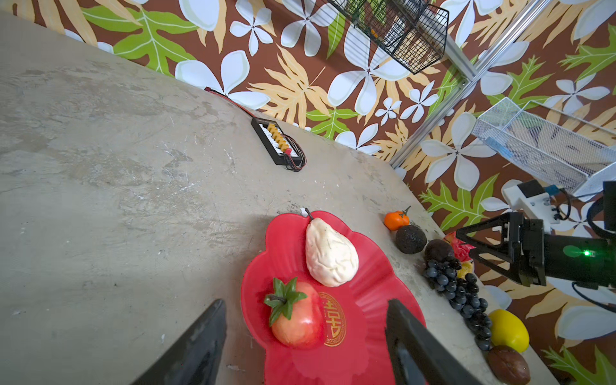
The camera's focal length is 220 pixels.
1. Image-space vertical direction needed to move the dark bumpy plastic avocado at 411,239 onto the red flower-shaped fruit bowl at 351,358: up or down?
down
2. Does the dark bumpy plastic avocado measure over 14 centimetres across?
Nope
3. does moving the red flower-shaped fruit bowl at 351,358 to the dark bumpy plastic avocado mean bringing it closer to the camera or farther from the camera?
farther
